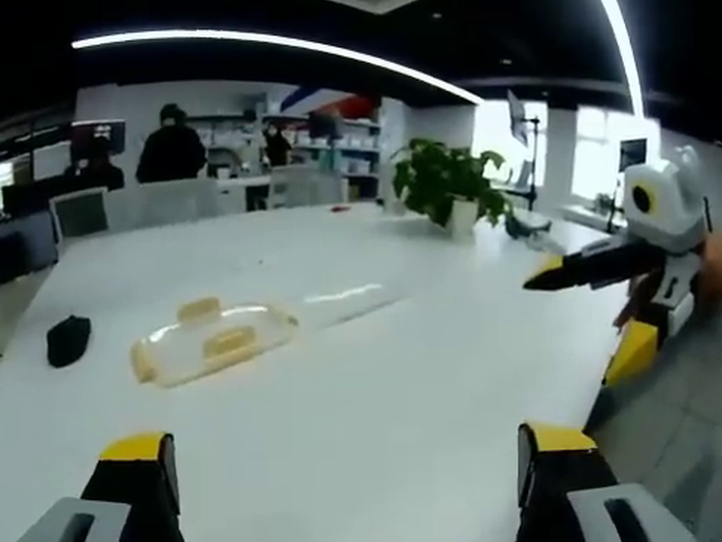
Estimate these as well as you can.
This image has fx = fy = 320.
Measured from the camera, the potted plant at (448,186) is 82.2 centimeters away.
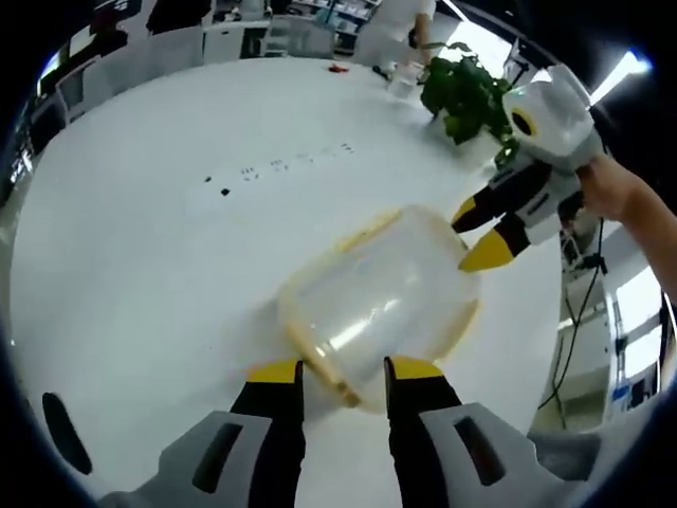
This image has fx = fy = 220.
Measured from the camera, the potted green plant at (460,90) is 34.8 centimeters away.
